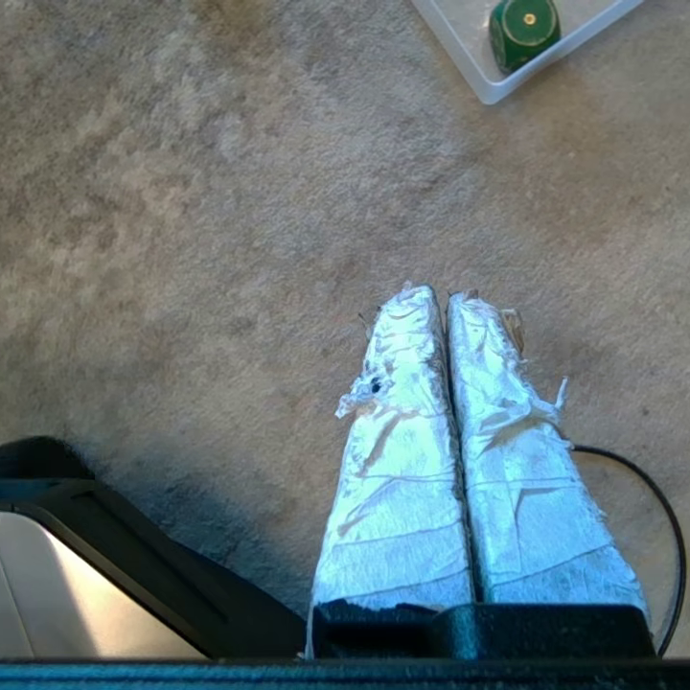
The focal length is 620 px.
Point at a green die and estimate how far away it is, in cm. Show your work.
Pixel: (533, 32)
Endpoints: (491, 39), (560, 29)
Span in the image = sqrt((560 - 491)**2 + (39 - 29)**2) = 70 px
Real span ~ 5.7 cm
Depth = focal length * real span / span in the image = 620 * 5.7 / 70 = 50.5 cm
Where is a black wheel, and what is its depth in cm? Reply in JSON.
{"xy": [30, 458], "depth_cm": 50.0}
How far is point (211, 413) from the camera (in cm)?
57.6
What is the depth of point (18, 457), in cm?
49.2
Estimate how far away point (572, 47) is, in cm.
54.8
